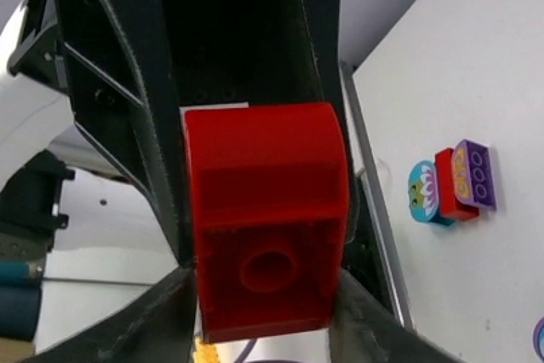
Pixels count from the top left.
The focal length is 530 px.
**Question:** What would a ruler say the red lego near (267,165) is, lengthwise? Round it.
**Answer:** ~5 cm

**Question:** Can the hand, opened 7 cm, get around the red lego near (267,165)?
**Answer:** Yes

